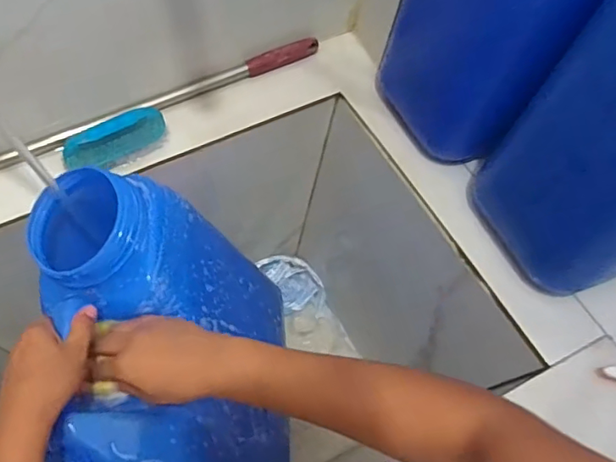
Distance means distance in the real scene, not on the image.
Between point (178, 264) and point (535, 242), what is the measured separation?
35.7cm

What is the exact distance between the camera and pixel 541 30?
482 millimetres

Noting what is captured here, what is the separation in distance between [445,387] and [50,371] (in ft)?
0.971

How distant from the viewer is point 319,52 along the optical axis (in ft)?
2.366

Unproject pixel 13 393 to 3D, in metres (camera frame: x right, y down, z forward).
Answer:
(-0.219, 0.120, 0.357)

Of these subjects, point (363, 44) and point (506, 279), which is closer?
point (506, 279)

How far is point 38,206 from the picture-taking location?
504 mm

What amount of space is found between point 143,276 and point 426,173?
1.167 feet

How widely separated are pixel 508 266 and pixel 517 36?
23.4 centimetres

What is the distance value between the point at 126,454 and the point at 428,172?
0.455m

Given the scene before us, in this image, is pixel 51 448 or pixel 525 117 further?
pixel 525 117

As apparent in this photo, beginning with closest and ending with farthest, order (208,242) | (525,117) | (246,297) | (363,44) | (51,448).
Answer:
(51,448) → (525,117) → (208,242) → (246,297) → (363,44)

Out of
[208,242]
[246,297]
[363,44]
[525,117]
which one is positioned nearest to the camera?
[525,117]

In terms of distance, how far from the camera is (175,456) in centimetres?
43.9

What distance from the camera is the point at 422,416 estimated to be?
1.204 ft

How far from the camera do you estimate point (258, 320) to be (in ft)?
2.186

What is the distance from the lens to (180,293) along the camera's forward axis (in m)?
0.498

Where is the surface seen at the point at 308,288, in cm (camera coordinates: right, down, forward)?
(-0.3, 11.2, 100.3)

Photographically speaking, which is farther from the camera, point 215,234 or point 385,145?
point 385,145

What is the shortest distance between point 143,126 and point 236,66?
0.147 meters

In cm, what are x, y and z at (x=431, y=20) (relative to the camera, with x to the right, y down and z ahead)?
(11.9, -20.7, 56.3)

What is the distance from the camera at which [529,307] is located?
59.9 centimetres

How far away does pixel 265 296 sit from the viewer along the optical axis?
711mm
